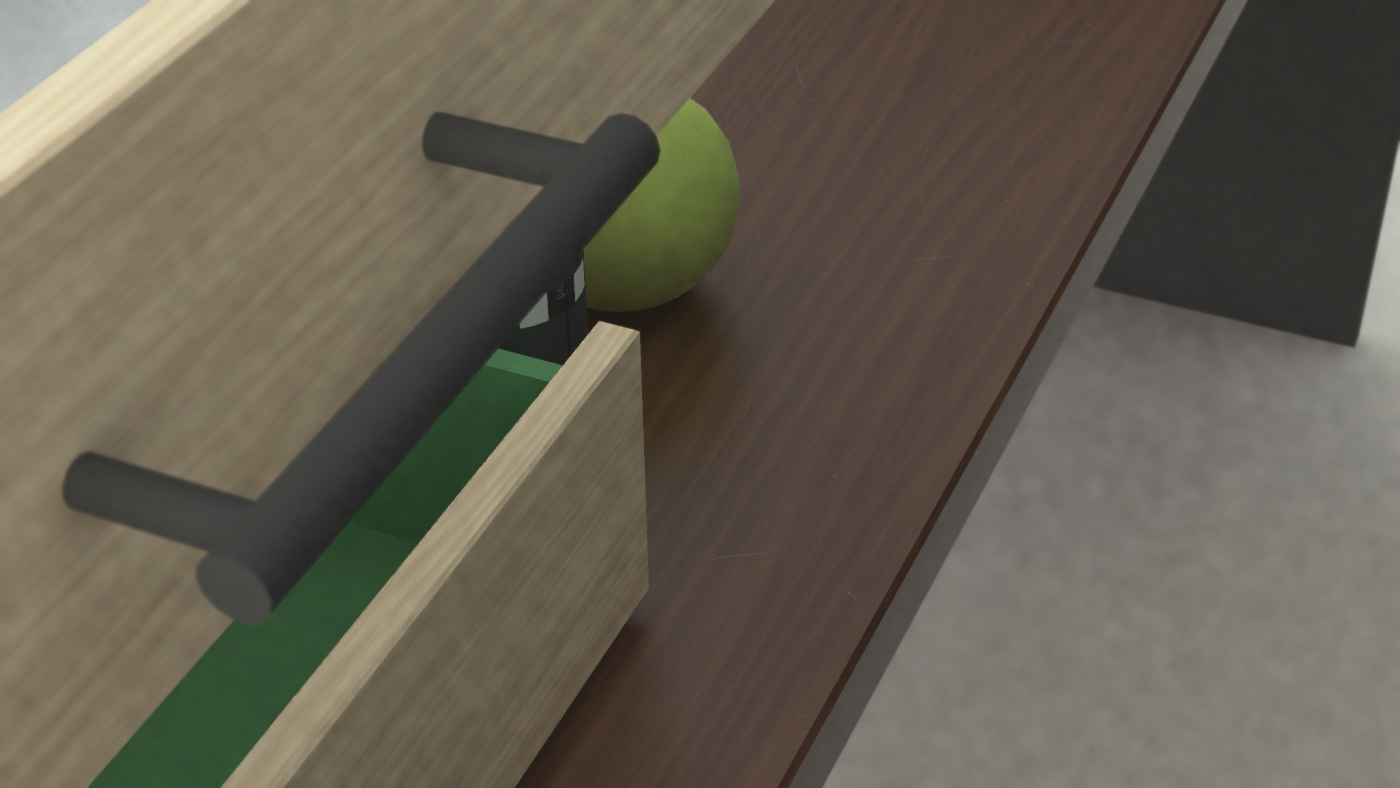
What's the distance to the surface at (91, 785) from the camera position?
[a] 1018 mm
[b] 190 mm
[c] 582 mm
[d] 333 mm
c
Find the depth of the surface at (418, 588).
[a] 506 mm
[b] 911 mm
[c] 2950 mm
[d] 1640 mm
a
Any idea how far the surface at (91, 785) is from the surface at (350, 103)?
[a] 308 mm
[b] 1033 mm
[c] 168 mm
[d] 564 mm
a
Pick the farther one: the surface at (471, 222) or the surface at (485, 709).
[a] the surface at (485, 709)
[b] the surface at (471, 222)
a
